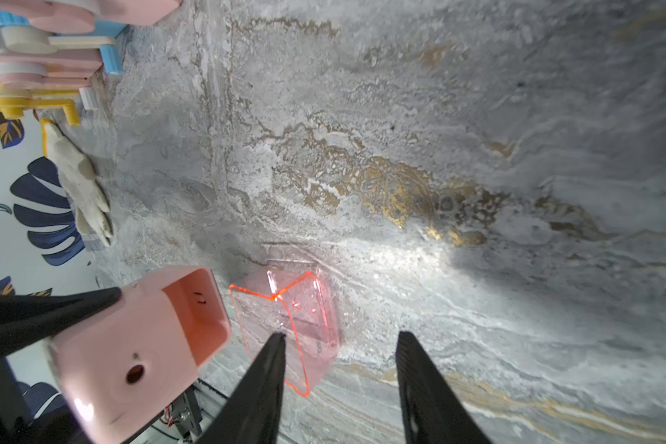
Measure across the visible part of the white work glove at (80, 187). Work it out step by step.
Physical size ~ 20.5 cm
Edge pixels: (51, 121), (106, 246)
Size in the image = sqrt((106 - 51)**2 + (246 - 121)**2) = 137 px
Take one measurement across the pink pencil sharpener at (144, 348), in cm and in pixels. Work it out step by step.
Physical size ~ 5.8 cm
Edge pixels: (114, 305), (178, 395)
Size in the image = sqrt((178 - 114)**2 + (395 - 305)**2) = 110 px
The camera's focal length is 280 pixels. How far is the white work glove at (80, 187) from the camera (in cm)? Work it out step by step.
Depth = focal length * physical size / size in the image = 280 * 20.5 / 137 = 41.9 cm
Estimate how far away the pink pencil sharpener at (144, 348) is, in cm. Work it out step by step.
Depth = focal length * physical size / size in the image = 280 * 5.8 / 110 = 14.8 cm
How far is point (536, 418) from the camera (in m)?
0.11
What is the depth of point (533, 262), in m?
0.10
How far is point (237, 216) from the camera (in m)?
0.20
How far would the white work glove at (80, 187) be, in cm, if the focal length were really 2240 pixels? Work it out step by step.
Depth = focal length * physical size / size in the image = 2240 * 20.5 / 137 = 335.2 cm
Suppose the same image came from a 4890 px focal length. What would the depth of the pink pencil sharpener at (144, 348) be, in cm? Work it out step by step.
Depth = focal length * physical size / size in the image = 4890 * 5.8 / 110 = 257.8 cm
